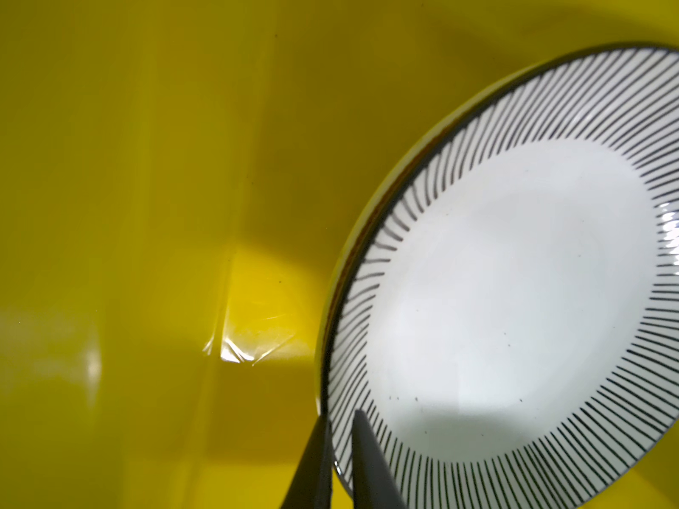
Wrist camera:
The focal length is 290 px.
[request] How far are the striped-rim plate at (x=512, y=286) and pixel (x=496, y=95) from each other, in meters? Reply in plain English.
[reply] The distance separating the striped-rim plate at (x=512, y=286) and pixel (x=496, y=95) is roughly 0.083 m.
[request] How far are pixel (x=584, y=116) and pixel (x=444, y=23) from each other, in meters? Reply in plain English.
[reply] The distance separating pixel (x=584, y=116) and pixel (x=444, y=23) is roughly 0.060 m.
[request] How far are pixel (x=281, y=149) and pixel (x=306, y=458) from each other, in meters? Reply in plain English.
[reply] The distance separating pixel (x=281, y=149) and pixel (x=306, y=458) is roughly 0.097 m.
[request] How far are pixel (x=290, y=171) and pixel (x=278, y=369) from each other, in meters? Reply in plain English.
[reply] The distance separating pixel (x=290, y=171) and pixel (x=278, y=369) is roughly 0.087 m.
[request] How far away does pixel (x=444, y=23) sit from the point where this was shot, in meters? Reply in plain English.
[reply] From the lens, pixel (x=444, y=23) is about 0.113 m away.
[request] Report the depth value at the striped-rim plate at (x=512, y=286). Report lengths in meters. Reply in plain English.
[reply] The range from the camera to the striped-rim plate at (x=512, y=286) is 0.130 m.
